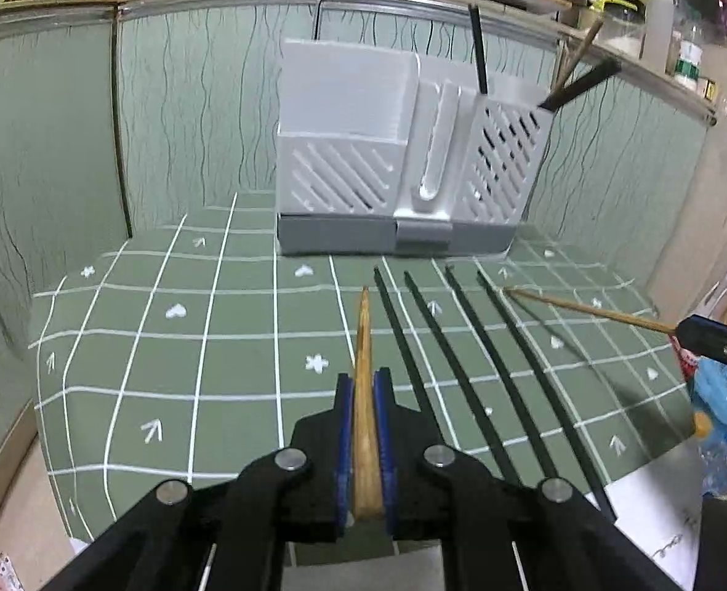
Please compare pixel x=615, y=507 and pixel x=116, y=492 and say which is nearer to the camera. Pixel x=116, y=492.
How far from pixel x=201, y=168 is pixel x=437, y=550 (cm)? About 78.8 centimetres.
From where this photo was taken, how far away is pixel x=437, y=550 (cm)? About 14.9 centimetres.
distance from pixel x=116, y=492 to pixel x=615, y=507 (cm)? About 28.1 centimetres.
